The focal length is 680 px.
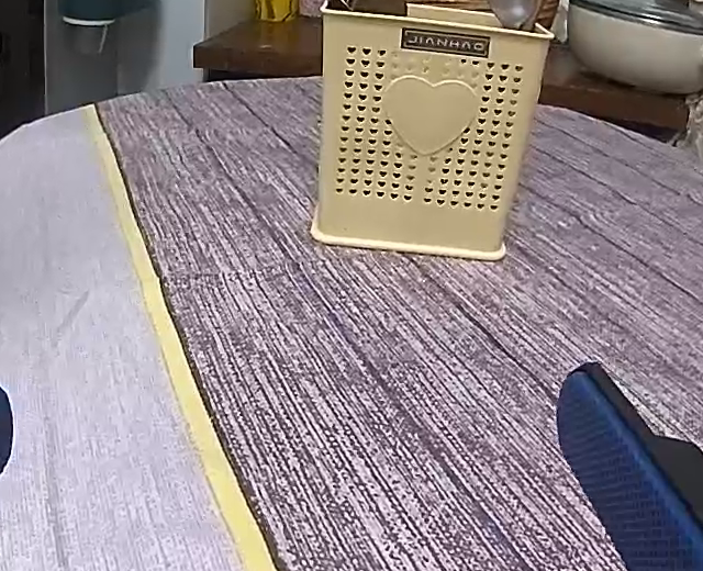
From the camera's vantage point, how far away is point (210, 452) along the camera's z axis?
0.275 m

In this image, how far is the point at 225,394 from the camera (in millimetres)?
309

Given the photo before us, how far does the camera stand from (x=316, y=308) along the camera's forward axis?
381 mm

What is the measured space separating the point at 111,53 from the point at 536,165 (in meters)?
0.771

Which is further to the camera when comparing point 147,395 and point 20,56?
point 20,56

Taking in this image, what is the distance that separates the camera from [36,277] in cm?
37.1

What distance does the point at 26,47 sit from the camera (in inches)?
32.41

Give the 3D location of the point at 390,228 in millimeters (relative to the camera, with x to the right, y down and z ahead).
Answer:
(26, -37, 445)

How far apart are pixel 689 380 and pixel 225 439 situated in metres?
0.251

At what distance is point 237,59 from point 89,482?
2.864 ft

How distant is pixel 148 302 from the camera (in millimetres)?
366

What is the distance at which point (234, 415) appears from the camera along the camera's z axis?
0.298 m

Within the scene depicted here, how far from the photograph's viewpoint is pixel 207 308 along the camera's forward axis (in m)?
0.369

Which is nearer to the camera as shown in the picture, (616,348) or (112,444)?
(112,444)

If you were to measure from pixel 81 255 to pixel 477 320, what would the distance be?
9.57 inches

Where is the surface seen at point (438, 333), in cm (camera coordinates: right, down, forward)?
(4.8, 2.7, 37.1)

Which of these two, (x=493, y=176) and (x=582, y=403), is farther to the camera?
(x=493, y=176)
